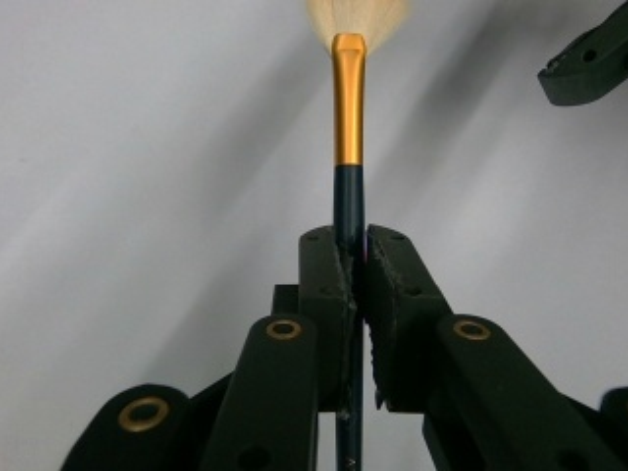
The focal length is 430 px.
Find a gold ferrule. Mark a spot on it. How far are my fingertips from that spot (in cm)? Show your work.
Where the fingertips would meet: at (350, 263), depth ≈ 11.4 cm
Gold ferrule: at (346, 44), depth ≈ 9.4 cm
Forward = object depth − fingertip depth = 9.4 − 11.4 = -2.0 cm
Right of the fingertips ≈ -0.2 cm
Down from the fingertips ≈ -5.0 cm
Total distance = √(forward² + right² + down²) = √((-2.0)² + (-0.2)² + (-5.0)²) = 5.4 cm
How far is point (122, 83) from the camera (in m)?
0.191
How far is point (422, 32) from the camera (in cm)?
21.0
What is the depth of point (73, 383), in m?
0.152
